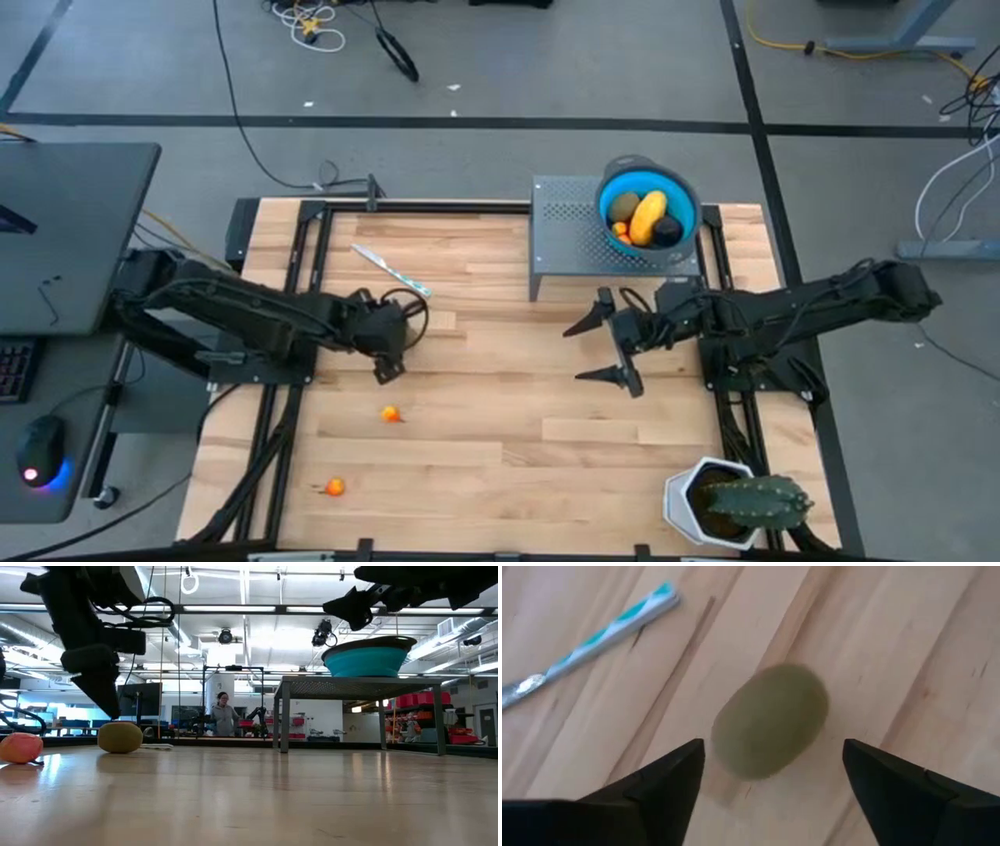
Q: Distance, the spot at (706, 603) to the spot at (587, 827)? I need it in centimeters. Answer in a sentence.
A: Measured point to point, the spot at (706, 603) and the spot at (587, 827) are 16.5 centimeters apart.
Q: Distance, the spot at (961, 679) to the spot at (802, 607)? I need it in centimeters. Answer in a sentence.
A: Measured point to point, the spot at (961, 679) and the spot at (802, 607) are 10.8 centimeters apart.
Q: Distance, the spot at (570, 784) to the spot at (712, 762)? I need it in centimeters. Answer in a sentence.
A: Measured point to point, the spot at (570, 784) and the spot at (712, 762) are 11.0 centimeters apart.
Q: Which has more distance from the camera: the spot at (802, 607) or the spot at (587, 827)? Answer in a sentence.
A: Ranking the spot at (587, 827) and the spot at (802, 607) by depth, the farther comes out as the spot at (802, 607).
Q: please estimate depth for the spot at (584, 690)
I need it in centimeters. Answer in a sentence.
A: In camera coordinates, the spot at (584, 690) has a depth of 18.7 centimeters.
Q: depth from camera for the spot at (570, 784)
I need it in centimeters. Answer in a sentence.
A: The distance between the lens and the spot at (570, 784) is 18.5 centimeters.
